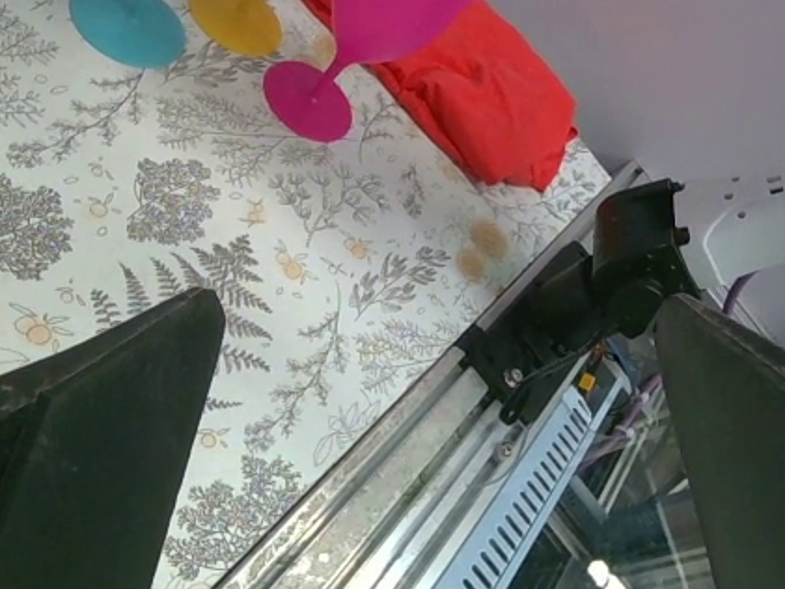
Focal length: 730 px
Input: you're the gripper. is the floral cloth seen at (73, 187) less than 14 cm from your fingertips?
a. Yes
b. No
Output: b
